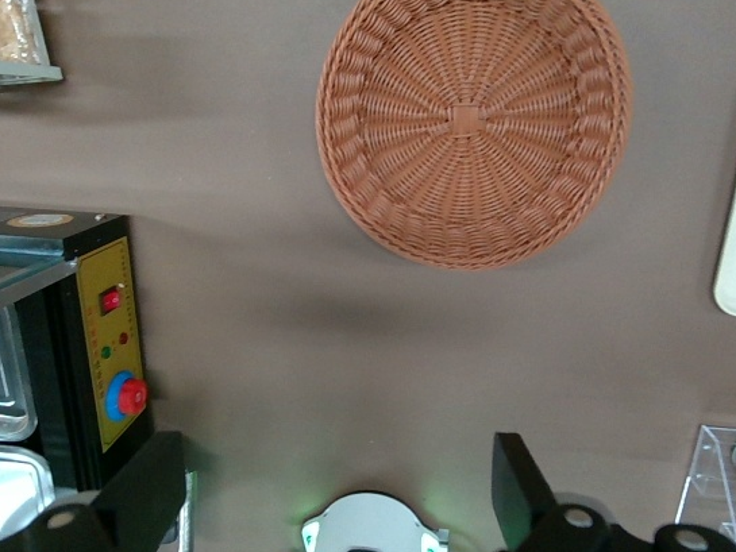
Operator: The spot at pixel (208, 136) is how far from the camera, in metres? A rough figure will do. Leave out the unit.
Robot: 0.58
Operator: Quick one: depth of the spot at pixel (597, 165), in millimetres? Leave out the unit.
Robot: 496
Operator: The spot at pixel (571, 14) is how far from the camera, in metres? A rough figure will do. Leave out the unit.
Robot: 0.46
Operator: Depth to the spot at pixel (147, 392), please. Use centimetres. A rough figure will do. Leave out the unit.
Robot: 70
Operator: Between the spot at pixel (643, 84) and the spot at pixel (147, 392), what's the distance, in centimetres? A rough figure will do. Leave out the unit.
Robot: 69
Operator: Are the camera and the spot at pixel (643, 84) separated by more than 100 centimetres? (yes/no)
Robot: No
